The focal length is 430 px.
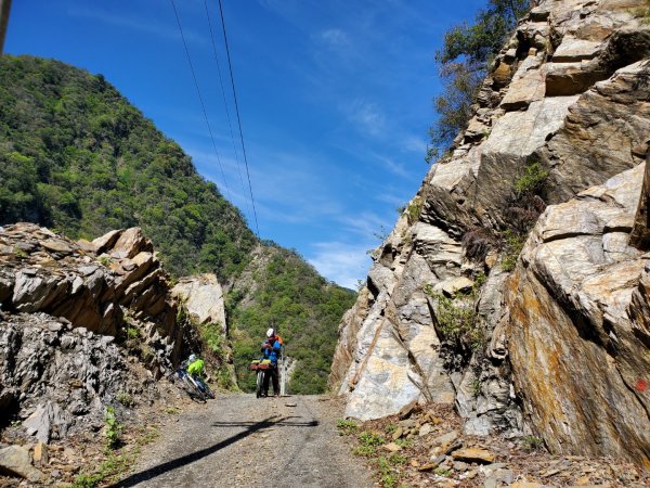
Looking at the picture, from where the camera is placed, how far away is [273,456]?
7887 millimetres

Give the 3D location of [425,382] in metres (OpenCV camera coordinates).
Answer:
(2.36, 3.25, 10.02)

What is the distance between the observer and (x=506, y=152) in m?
11.5

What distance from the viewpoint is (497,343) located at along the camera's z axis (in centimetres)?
812

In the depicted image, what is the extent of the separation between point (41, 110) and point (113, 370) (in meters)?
85.3

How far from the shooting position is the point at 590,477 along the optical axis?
4996 millimetres

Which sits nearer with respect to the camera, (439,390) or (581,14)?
(439,390)

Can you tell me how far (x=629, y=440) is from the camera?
5047 mm

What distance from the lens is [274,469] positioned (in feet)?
23.7

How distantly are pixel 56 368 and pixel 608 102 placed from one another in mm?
13462

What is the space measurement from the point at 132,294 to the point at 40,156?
208 ft

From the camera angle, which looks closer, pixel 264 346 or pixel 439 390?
pixel 439 390

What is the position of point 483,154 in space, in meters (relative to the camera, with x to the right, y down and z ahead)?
(4.51, -2.54, 12.12)

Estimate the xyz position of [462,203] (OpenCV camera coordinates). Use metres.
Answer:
(4.19, -1.24, 13.02)

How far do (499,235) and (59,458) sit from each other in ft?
35.4

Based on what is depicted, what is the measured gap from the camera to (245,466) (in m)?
7.33

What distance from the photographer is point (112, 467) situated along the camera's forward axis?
23.1 feet

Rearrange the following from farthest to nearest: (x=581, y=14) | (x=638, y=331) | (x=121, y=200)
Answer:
1. (x=121, y=200)
2. (x=581, y=14)
3. (x=638, y=331)

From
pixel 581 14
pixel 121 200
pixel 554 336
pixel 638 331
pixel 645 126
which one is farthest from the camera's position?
pixel 121 200

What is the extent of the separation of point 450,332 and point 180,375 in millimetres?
9923

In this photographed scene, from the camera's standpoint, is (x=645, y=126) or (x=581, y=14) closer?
(x=645, y=126)

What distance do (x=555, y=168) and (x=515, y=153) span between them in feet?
4.37

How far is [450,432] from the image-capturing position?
7.75 m
